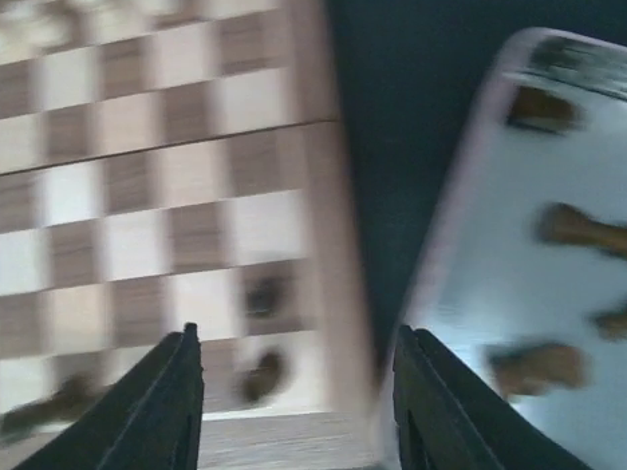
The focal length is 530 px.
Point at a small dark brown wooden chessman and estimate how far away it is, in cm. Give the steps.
Position in the image: (536, 109)
Edges: (512, 104), (579, 118)
Span in the image = √((579 - 512)² + (118 - 104)²) = 68 px
True span ≈ 2.8 cm
Distance from the camera = focal length · true span / span in the image = 530 · 2.8 / 68 = 21.8 cm
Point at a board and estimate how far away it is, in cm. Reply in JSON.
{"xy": [87, 196], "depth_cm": 24.7}
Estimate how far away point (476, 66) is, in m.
0.247
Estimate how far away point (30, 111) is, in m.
0.261
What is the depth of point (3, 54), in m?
0.270
